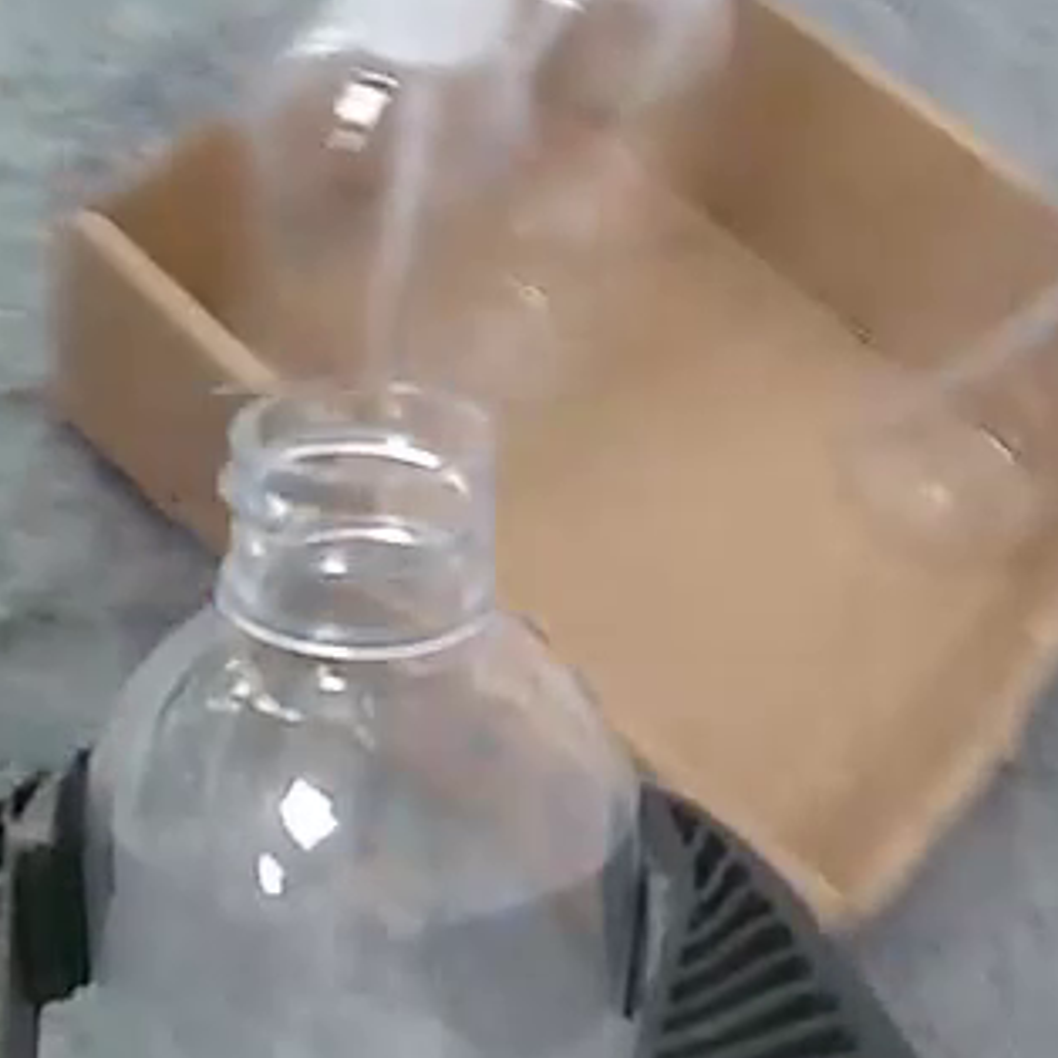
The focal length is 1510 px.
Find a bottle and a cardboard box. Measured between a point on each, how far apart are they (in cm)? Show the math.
Bottle: at (358, 806), depth ~ 11.7 cm
Cardboard box: at (830, 689), depth ~ 30.4 cm
Difference in the image plane ~ 9.4 cm
Depth difference = 30.4 - 11.7 = 18.7 cm
Total distance = sqrt(difference in the image plane**2 + depth difference**2) = sqrt(9.4**2 + 18.7**2) = 20.9 cm
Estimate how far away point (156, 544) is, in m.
0.294
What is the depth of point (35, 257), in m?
0.327
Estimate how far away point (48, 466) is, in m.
0.300
